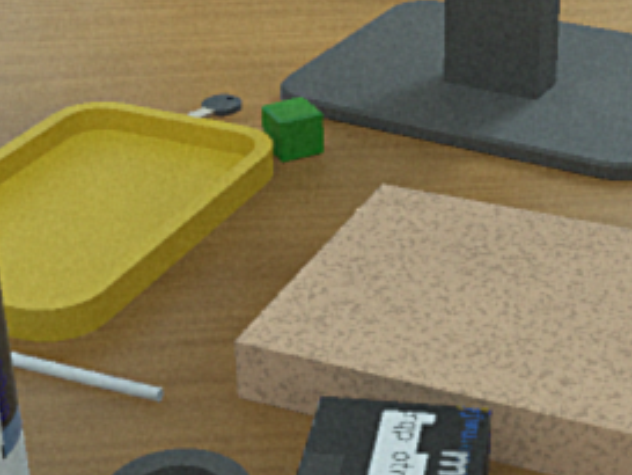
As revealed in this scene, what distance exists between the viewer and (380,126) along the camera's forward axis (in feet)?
2.638

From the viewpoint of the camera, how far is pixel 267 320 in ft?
1.946

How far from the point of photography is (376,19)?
3.032 ft

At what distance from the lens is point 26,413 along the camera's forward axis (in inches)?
23.23

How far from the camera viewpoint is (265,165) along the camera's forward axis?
75.2 cm

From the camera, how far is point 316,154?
2.567 ft

